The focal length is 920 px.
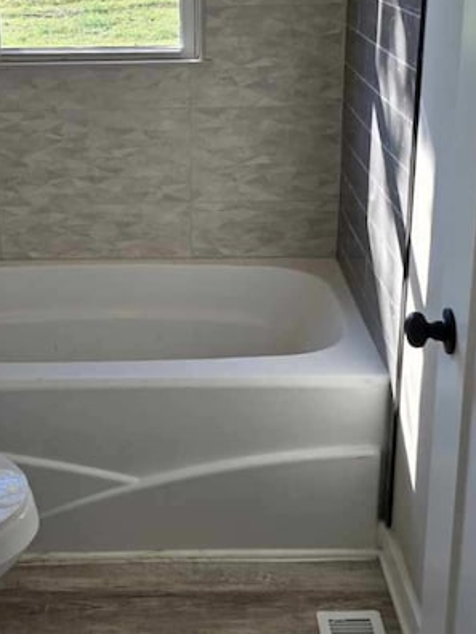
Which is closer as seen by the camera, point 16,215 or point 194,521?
point 194,521

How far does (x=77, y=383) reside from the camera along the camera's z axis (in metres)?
2.37

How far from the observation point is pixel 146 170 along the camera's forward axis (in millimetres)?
2991

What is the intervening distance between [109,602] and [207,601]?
0.79 ft

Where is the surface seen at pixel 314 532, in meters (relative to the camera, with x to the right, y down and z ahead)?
(0.19, 0.55, 2.53)

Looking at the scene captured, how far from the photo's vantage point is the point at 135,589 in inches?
95.4

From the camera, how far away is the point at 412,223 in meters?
2.10

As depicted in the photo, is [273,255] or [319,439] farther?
[273,255]

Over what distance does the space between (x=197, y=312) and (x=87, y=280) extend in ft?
1.26

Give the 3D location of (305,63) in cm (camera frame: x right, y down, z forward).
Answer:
(22, -80, 287)

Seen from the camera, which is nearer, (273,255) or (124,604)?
(124,604)

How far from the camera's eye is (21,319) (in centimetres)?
309

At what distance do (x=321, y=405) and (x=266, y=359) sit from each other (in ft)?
0.59

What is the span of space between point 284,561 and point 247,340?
0.80m

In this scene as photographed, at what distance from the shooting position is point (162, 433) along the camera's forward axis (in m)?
2.42

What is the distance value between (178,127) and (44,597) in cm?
144

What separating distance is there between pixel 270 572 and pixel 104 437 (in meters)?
0.54

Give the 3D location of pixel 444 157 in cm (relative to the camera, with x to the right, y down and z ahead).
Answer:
(41, -32, 185)

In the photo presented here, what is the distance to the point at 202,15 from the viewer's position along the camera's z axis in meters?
2.78

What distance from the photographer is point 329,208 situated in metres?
3.08

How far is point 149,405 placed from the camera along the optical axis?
2.39 metres
